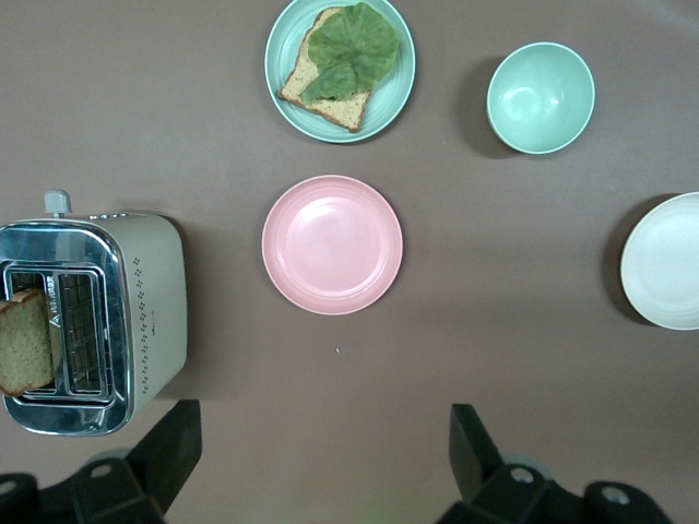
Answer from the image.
the surface at column 504, row 238 camera distance	60.9 cm.
the surface at column 502, row 236 camera distance	60.9 cm.
the surface at column 101, row 441 camera distance	67.3 cm.
the surface at column 566, row 462 camera distance	66.5 cm.
the surface at column 606, row 415 camera distance	65.0 cm.
the surface at column 84, row 394 camera distance	48.4 cm.
camera range to the surface at column 474, row 166	59.3 cm.
